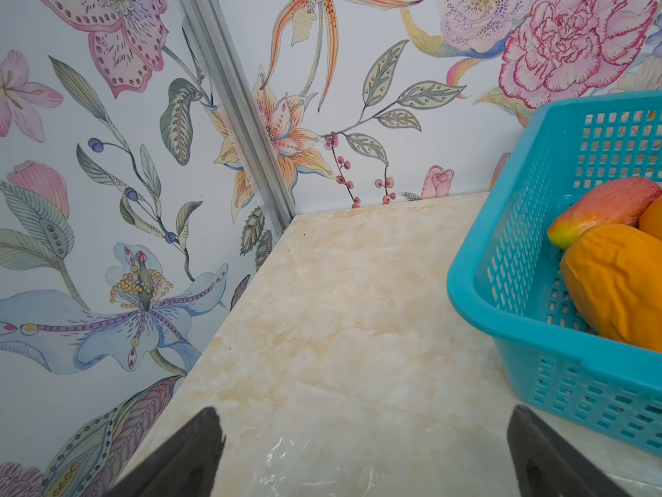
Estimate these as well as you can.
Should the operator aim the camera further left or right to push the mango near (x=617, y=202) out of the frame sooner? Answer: left
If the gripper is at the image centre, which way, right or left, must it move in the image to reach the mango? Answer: right
